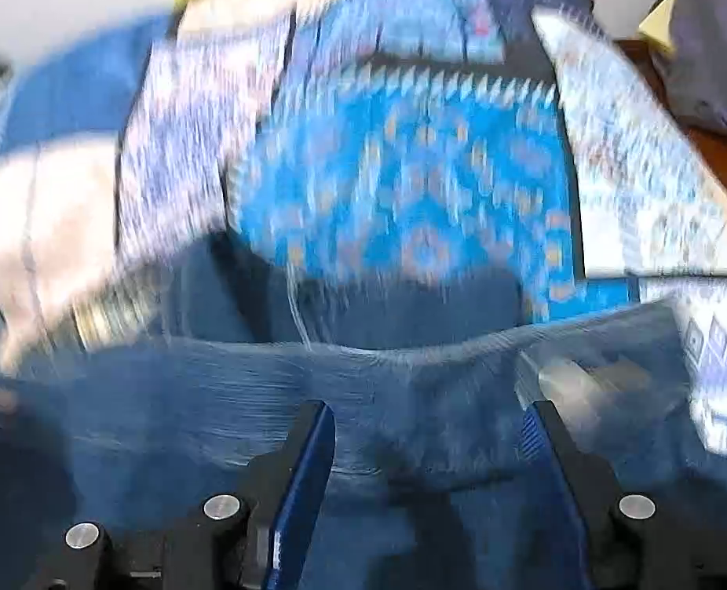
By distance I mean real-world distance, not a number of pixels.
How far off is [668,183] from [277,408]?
0.29 metres

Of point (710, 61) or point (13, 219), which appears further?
point (710, 61)

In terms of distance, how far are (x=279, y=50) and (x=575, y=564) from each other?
459mm

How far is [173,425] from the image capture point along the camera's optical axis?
177mm

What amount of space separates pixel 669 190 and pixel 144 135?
455 mm

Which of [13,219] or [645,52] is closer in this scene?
[13,219]

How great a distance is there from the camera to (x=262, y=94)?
1.269 ft

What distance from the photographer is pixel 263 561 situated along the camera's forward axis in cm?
6.7

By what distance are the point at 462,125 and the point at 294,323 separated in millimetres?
176

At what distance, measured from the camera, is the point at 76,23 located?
1.07 meters

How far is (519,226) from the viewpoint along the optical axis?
28.8 centimetres

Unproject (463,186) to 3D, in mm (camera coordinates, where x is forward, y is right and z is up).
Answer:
(297, 62, 69)

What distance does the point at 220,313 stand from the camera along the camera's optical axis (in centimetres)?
22.2

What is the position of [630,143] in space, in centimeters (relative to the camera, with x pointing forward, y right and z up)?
(29.8, 18.9, 11.0)

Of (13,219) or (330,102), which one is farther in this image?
(13,219)

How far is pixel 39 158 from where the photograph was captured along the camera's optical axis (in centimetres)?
40.5

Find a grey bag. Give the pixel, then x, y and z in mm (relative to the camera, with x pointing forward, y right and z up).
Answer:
(721, 52), at (776, 799, 568)

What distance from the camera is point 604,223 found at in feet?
0.92
